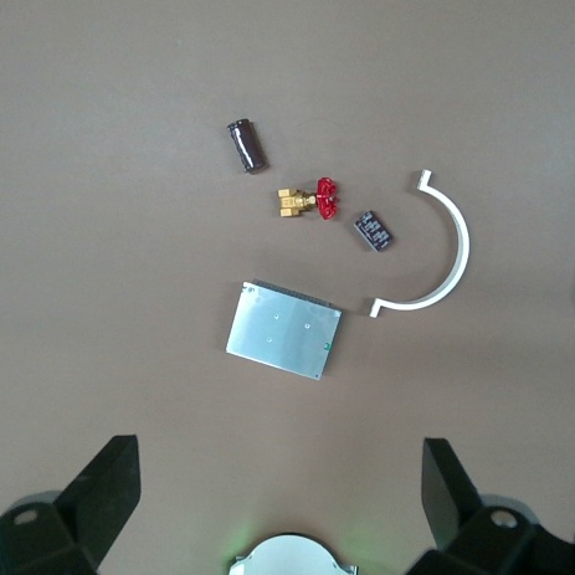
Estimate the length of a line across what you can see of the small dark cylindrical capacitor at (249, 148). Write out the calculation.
Real size ≈ 6.4 cm
Edge pixels: (237, 120), (258, 169)
Size in the image = √((258 − 237)² + (169 − 120)²) = 53 px
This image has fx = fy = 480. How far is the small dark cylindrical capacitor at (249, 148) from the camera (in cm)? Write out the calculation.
Distance from the camera = focal length × real size ÷ size in the image = 480 × 6.4 ÷ 53 = 58.0 cm
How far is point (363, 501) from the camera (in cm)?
69.8
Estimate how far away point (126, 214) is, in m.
0.648
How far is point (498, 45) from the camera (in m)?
0.581
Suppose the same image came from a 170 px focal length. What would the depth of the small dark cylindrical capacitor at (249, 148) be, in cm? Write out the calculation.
Distance from the camera = focal length × real size ÷ size in the image = 170 × 6.4 ÷ 53 = 20.5 cm
